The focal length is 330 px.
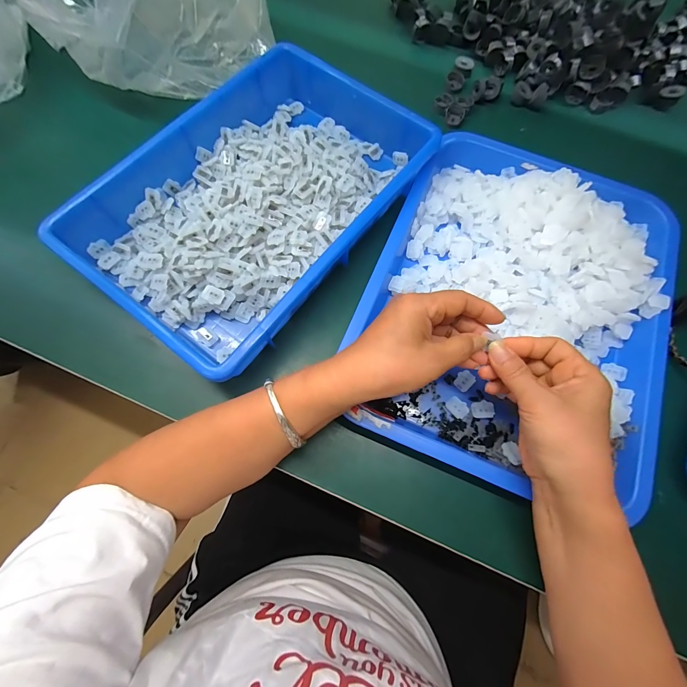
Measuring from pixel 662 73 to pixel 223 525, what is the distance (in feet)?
3.11

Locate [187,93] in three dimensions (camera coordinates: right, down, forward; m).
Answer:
(-0.224, -0.359, 0.468)

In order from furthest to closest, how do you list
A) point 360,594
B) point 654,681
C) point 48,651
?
1. point 360,594
2. point 654,681
3. point 48,651

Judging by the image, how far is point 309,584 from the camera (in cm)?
37.2

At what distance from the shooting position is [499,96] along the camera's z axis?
18.91 inches

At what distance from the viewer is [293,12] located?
1.825ft

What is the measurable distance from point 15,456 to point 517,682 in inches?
54.59

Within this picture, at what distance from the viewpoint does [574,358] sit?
0.25m

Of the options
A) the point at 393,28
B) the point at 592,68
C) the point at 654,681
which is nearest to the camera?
the point at 654,681

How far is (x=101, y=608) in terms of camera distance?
19.5 cm

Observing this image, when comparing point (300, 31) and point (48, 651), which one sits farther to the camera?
point (300, 31)

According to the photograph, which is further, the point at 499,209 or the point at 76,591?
the point at 499,209

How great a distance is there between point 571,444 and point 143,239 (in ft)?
1.48

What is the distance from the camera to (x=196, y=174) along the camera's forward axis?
0.40 meters

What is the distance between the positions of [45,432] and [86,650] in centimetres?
129.4

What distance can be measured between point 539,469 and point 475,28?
2.118ft

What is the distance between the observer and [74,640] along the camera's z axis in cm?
17.9

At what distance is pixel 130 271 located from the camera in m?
0.35

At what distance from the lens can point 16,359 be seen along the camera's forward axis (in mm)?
943

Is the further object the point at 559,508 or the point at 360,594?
the point at 360,594

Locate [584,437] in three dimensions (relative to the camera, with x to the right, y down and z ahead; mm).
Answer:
(164, 64, 222)

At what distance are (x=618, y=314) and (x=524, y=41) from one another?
45.5 cm

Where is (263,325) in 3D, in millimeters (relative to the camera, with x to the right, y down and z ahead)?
(-71, -16, 290)
